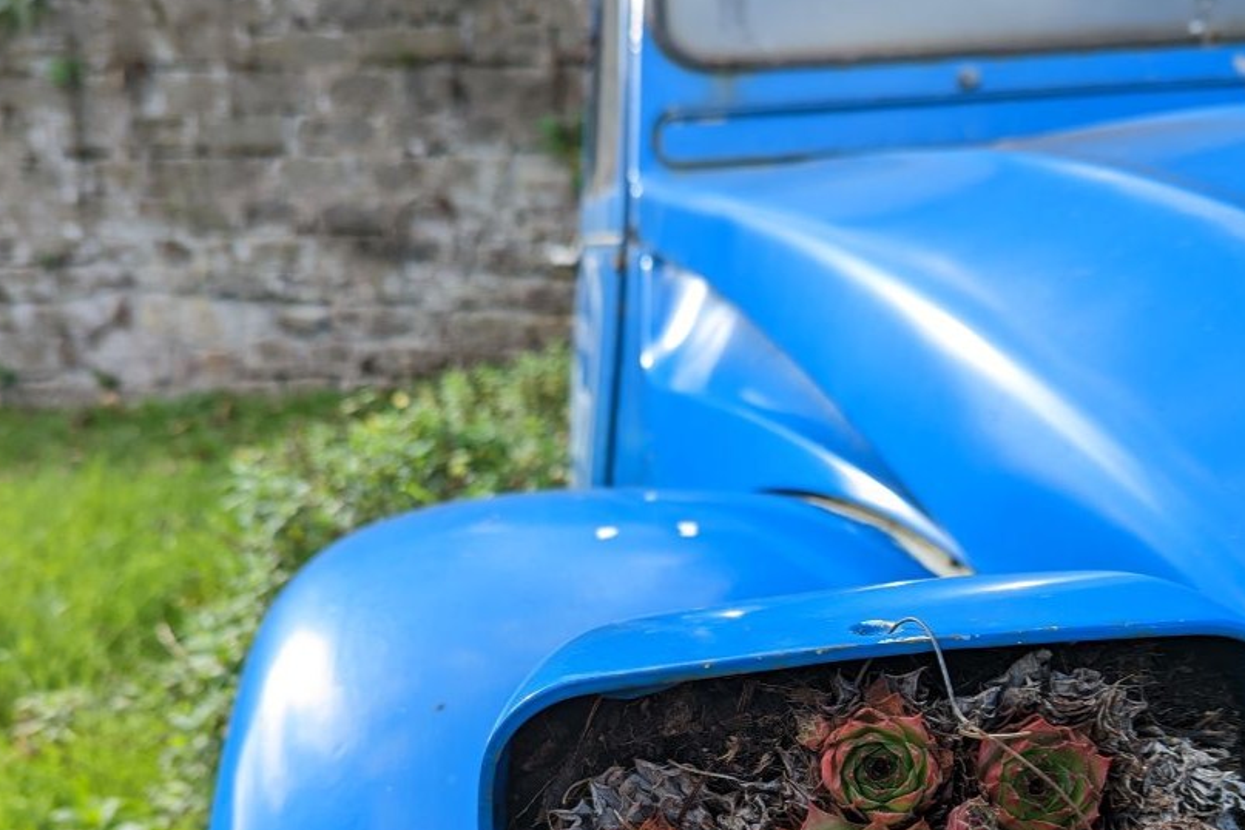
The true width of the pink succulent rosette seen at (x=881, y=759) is 26 mm.
